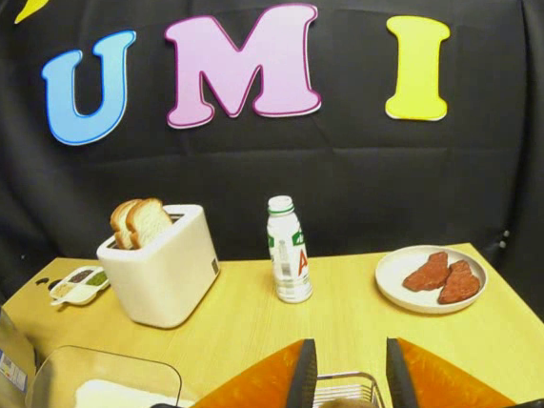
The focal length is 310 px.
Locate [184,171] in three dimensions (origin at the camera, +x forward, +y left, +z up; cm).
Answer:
(72.4, 21.7, 8.9)

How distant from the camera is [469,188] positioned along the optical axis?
69.7 cm

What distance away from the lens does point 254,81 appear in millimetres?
652

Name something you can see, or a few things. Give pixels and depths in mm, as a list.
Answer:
- bench (348, 324): 420 mm

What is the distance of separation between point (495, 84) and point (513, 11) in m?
0.32

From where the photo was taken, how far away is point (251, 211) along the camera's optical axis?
2.461ft

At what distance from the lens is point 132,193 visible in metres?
0.74

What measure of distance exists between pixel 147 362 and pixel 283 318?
242mm

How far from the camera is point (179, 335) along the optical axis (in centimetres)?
45.2

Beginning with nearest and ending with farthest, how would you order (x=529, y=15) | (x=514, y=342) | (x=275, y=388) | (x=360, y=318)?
(x=275, y=388), (x=514, y=342), (x=360, y=318), (x=529, y=15)

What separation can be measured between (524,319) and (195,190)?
739 millimetres

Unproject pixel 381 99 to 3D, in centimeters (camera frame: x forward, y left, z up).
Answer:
(64.8, -24.5, 28.2)

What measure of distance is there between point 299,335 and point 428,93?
0.67 meters

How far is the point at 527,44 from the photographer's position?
54.5cm

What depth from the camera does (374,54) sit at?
61.4cm

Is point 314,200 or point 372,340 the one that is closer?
point 372,340

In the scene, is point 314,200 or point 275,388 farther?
point 314,200

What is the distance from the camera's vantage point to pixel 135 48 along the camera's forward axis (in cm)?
62.4
